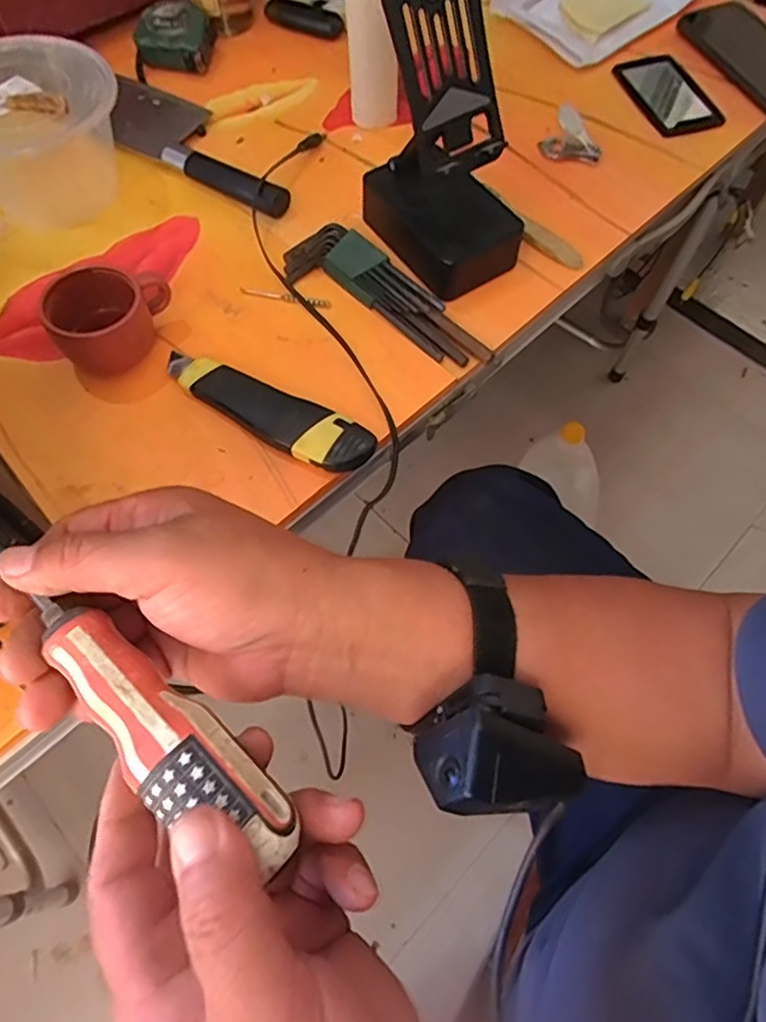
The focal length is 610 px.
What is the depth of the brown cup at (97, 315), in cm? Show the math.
Edges: (40, 305), (168, 305)
True span across the line of sight: about 8.9 cm
Span in pixels = 168 - 40 = 128 px
Depth = focal length * true span / span in pixels = 610 * 8.9 / 128 = 42.4 cm
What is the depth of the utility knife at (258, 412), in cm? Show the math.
Edges: (168, 361), (366, 461)
True span across the line of sight: about 15.1 cm
Span in pixels = sqrt((366 - 168)^2 + (461 - 361)^2) = 222 px
Depth = focal length * true span / span in pixels = 610 * 15.1 / 222 = 41.5 cm
